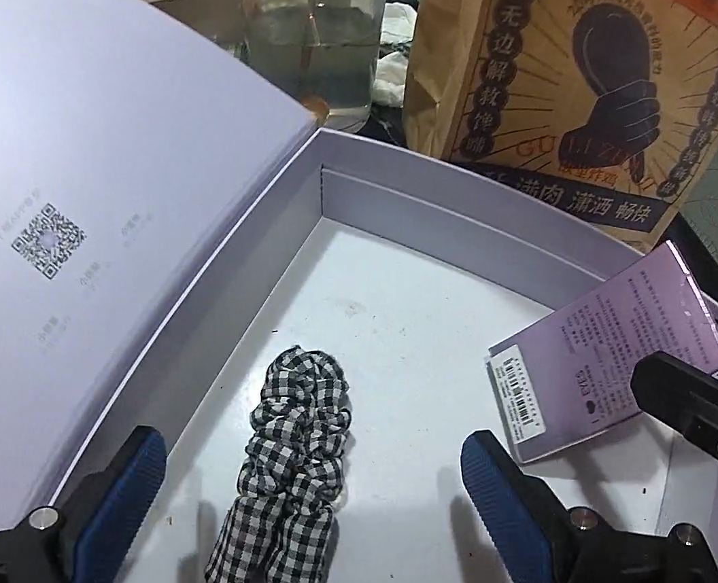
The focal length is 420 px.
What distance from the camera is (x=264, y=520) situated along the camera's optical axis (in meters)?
0.118

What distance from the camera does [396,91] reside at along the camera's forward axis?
27.3cm

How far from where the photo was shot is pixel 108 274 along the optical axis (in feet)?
0.359

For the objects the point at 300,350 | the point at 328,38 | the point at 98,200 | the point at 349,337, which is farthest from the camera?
the point at 328,38

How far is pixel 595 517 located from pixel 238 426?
0.131 metres

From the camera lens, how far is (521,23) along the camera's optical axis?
0.119 metres

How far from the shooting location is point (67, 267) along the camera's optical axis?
0.103 metres

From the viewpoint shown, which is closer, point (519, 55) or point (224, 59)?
point (519, 55)

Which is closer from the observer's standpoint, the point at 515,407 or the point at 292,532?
the point at 292,532

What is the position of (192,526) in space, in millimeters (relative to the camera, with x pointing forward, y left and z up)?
(131, 62, -89)

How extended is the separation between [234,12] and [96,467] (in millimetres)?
218

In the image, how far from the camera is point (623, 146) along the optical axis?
156 millimetres

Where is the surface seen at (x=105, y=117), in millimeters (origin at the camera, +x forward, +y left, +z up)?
(119, 87, 64)

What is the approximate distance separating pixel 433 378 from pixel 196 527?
11.3cm

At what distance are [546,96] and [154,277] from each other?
6.31 inches

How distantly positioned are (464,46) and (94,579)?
0.188 m

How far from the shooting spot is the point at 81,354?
0.327 ft

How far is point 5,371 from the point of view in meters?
0.085

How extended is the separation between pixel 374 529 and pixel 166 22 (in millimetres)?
227

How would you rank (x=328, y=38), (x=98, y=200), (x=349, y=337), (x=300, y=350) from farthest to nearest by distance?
(x=328, y=38) > (x=349, y=337) > (x=300, y=350) > (x=98, y=200)

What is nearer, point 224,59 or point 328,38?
point 224,59

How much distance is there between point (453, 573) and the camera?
129 millimetres

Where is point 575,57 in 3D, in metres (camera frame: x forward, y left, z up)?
(0.128, -0.086, 0.091)
